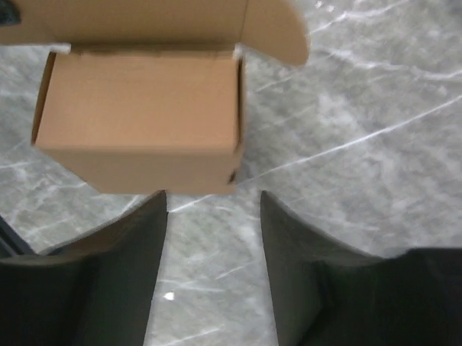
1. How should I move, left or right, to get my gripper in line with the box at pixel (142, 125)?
Left
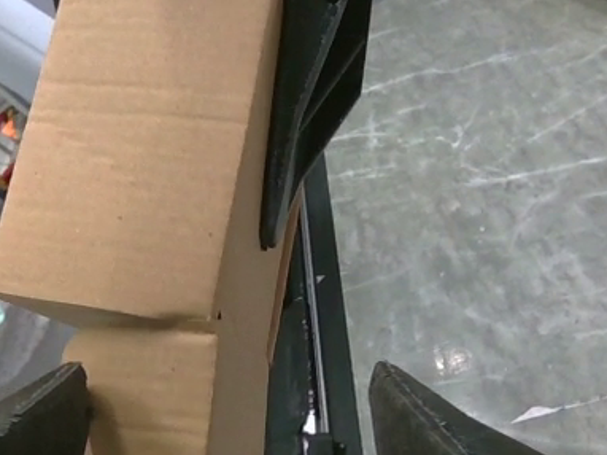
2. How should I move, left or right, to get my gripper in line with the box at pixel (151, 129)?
Left
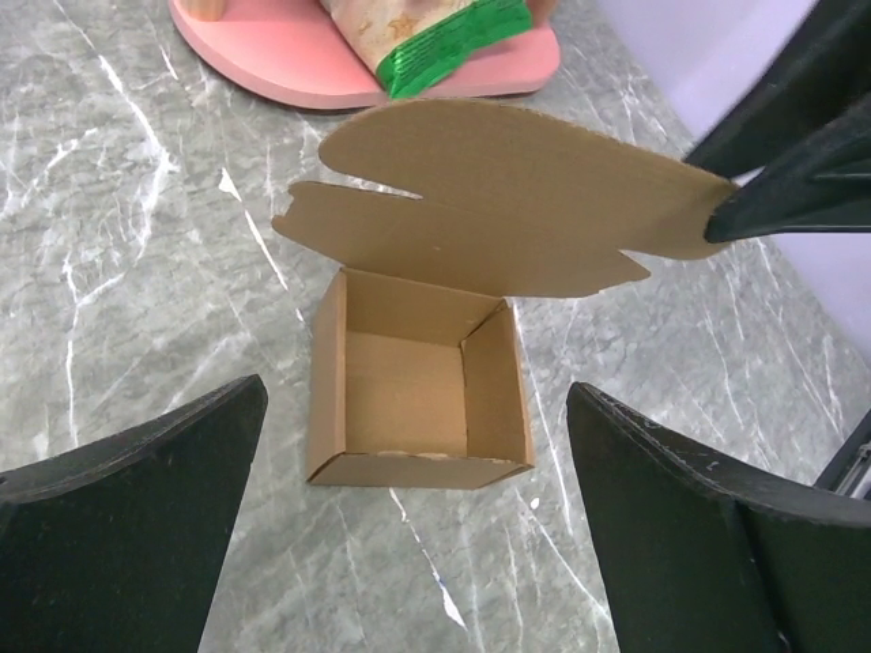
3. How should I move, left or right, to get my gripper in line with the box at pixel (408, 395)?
Left
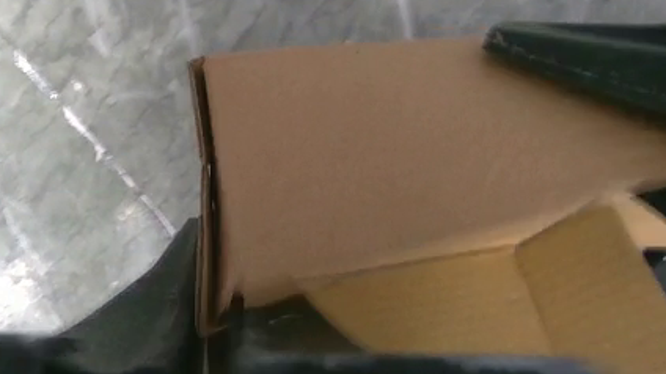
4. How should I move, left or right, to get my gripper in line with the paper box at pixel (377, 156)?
Right
